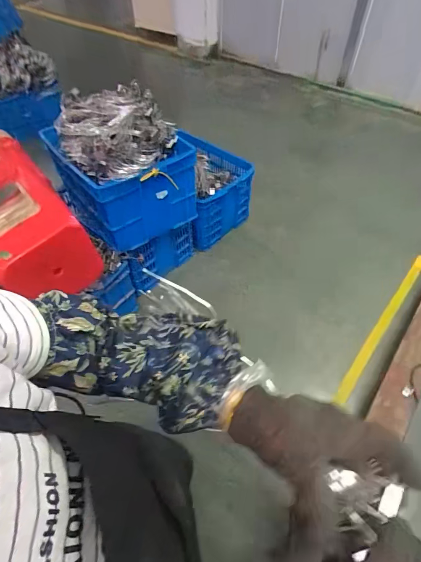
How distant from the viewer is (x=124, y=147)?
1147mm

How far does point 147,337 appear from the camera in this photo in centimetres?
36.1

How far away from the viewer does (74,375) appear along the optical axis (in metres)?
0.322

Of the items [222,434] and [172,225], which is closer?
[222,434]

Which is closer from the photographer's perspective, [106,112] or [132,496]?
[132,496]

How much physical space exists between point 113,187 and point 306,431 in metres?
1.094

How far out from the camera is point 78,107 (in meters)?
1.216

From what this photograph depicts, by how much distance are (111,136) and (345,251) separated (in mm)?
1374

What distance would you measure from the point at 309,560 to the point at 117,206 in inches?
46.20

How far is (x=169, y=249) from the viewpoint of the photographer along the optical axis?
153.9 centimetres

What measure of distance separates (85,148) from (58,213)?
0.293 metres

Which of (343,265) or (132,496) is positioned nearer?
(132,496)

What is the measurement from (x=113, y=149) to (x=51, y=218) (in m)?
0.326

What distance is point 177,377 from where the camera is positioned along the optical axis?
34.1cm

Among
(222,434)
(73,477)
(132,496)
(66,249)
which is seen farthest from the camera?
(222,434)

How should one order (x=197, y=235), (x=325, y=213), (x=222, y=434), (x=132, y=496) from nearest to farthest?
(x=132, y=496) → (x=222, y=434) → (x=197, y=235) → (x=325, y=213)

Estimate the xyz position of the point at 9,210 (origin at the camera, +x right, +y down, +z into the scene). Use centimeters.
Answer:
(-60.4, -21.1, 101.0)

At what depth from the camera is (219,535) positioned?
0.991 m

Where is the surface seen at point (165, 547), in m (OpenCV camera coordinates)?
(-0.042, 0.251, 0.318)

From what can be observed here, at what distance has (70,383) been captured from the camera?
328 millimetres

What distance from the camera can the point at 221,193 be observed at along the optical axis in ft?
5.299

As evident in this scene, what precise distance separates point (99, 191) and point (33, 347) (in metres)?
1.002

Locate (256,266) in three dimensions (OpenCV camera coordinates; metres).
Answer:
(0.267, -0.086, 1.939)
